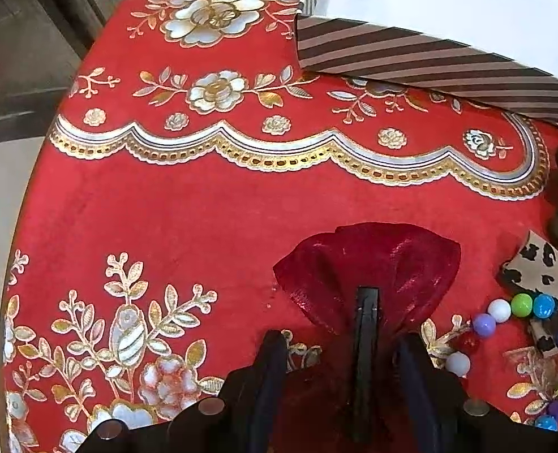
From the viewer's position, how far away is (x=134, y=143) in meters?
0.162

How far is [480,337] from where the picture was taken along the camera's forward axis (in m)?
0.112

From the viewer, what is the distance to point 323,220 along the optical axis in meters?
0.140

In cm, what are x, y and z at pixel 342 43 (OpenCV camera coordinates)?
(2.4, -8.0, 13.6)

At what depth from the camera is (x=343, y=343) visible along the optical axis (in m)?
0.118

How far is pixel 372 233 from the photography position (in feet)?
0.405

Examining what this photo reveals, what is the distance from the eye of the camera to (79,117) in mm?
163

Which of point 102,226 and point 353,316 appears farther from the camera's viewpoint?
point 102,226

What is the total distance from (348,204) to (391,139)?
37mm

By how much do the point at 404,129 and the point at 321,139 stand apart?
39 millimetres

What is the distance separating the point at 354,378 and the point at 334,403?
1.3 cm

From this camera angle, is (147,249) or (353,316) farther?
(147,249)

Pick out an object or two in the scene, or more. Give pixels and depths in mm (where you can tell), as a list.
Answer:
- multicolour bead necklace [515,309]
- striped tray [447,59]: 125 mm
- dark red pouch [368,263]: 120 mm

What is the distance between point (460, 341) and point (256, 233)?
91 mm

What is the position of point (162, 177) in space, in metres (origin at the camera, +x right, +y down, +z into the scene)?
(-0.054, -0.023, 0.155)

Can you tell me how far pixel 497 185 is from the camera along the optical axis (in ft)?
0.440

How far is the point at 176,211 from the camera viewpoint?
14.9cm

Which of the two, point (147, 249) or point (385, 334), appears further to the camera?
point (147, 249)
